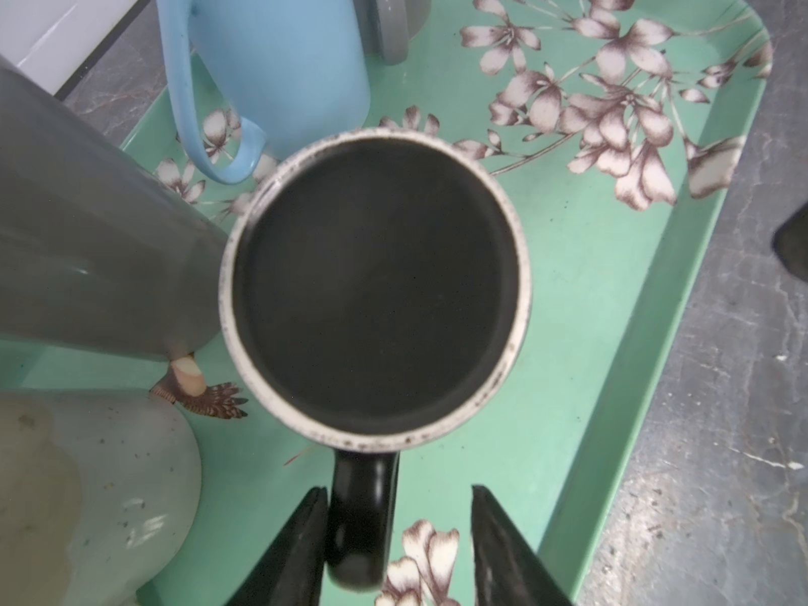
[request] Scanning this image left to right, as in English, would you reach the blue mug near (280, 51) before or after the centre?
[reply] before
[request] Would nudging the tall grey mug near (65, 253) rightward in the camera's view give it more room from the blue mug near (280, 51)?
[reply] no
